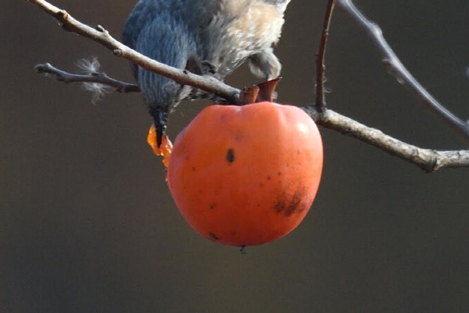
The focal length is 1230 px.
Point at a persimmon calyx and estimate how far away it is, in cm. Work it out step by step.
Location: (259, 92)
Endpoints: (239, 101), (282, 78)
Size in the image = sqrt((282 - 239)**2 + (101 - 78)**2) = 49 px
Real size ~ 2.6 cm
Depth = focal length * real size / size in the image = 1230 * 2.6 / 49 = 65.3 cm
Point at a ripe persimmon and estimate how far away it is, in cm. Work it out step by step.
Location: (246, 172)
Endpoints: (176, 202), (321, 140)
Size in the image = sqrt((321 - 176)**2 + (202 - 140)**2) = 158 px
Real size ~ 8.0 cm
Depth = focal length * real size / size in the image = 1230 * 8.0 / 158 = 62.3 cm
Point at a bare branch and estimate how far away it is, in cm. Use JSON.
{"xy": [96, 30], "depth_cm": 59.0}
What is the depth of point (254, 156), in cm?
62.3
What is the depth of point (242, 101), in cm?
64.7
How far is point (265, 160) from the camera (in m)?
0.624
